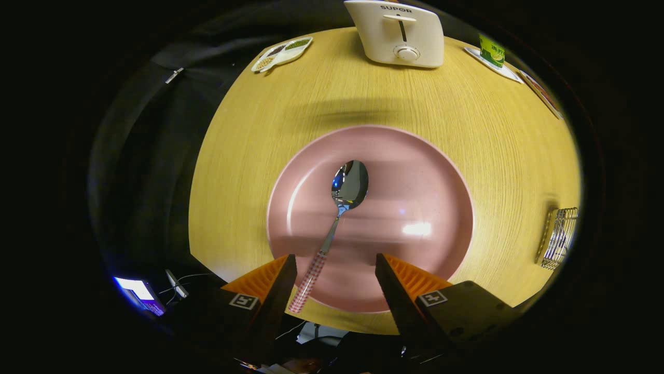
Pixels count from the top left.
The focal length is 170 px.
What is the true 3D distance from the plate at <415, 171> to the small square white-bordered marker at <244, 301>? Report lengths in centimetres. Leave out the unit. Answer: 17.9
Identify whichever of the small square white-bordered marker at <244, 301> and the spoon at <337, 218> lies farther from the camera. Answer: spoon
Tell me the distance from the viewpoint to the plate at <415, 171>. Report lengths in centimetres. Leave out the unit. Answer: 15.4
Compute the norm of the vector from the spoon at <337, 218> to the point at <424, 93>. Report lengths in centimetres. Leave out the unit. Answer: 21.5
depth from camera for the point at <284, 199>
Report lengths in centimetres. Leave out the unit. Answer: 18.0
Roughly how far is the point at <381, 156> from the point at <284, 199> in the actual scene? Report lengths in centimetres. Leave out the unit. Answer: 11.6
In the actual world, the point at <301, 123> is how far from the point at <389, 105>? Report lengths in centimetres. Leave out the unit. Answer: 12.0
